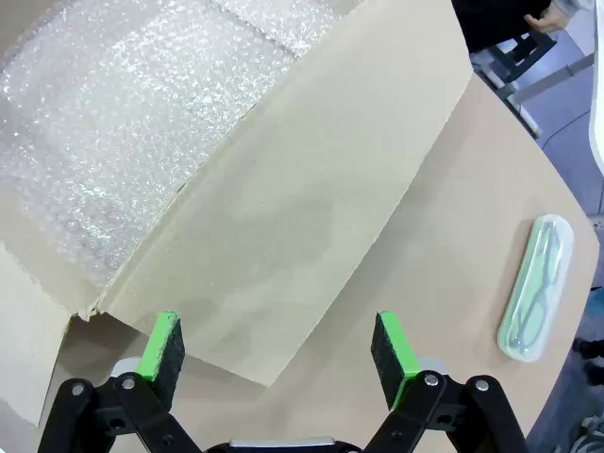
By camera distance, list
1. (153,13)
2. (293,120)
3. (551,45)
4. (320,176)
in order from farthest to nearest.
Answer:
(551,45), (153,13), (320,176), (293,120)

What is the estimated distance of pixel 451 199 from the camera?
29.3cm

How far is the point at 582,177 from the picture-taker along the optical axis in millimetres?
1618

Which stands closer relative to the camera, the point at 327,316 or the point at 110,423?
the point at 110,423

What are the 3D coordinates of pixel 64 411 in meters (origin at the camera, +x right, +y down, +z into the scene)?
(-0.065, 0.049, 0.068)

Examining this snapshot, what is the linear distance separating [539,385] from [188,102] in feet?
1.543

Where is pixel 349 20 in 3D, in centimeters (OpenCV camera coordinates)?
(2.7, -12.3, 17.0)

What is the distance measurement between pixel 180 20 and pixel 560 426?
8.165ft

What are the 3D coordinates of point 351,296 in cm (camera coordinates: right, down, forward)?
(3.8, 4.9, 26.0)

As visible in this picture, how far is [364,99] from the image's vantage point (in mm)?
192

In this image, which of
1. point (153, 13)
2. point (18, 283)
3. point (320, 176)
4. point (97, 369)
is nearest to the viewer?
point (18, 283)

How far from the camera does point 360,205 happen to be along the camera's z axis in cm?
21.6

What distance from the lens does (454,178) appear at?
29.7 cm

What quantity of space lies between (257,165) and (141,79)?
6.01 inches

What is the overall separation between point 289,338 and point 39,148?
0.234 meters

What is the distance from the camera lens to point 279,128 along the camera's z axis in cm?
16.0

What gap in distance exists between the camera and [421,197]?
28.5 centimetres

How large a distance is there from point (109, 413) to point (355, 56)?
8.02 inches

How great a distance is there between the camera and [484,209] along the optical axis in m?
0.304

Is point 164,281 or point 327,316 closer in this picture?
point 164,281

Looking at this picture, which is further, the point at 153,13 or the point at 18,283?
the point at 153,13

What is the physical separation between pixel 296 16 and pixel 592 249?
1.570 ft

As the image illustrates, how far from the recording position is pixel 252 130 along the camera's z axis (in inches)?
5.99
